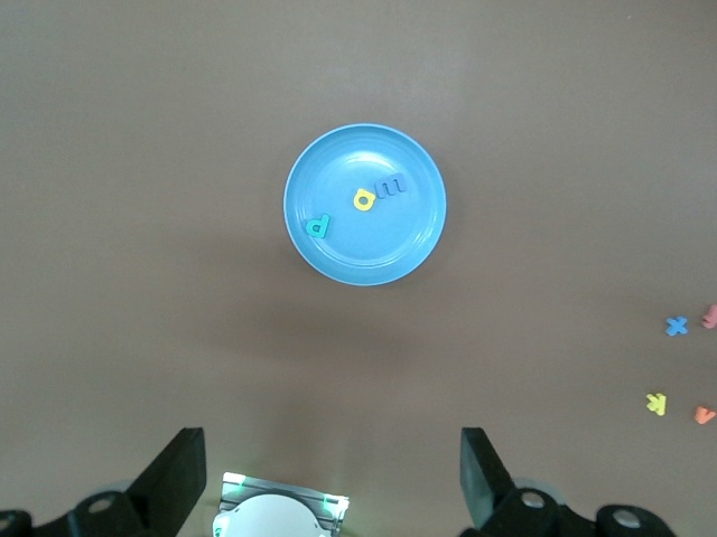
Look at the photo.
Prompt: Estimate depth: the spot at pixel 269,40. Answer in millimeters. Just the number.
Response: 502

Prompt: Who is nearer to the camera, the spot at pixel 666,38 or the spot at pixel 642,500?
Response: spot at pixel 666,38

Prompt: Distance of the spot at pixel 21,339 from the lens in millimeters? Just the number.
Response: 600

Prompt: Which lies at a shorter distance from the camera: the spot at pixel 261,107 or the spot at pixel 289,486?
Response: spot at pixel 261,107

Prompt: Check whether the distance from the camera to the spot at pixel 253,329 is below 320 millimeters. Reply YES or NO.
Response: NO.

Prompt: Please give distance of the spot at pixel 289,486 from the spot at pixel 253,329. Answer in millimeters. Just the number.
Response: 263

